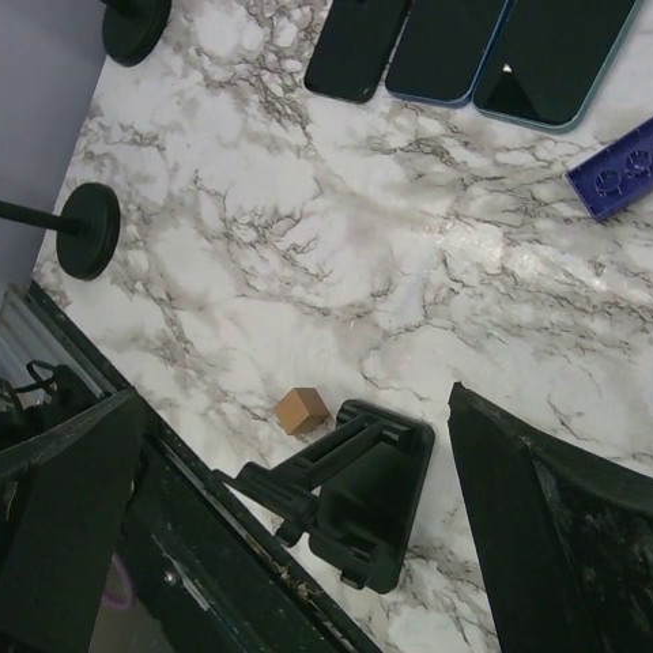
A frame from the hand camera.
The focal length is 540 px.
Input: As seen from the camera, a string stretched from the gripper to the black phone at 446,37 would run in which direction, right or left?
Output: Right.
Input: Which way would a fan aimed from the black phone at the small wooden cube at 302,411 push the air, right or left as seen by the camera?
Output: Left.
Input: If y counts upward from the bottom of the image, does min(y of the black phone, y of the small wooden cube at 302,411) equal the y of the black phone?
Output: No.
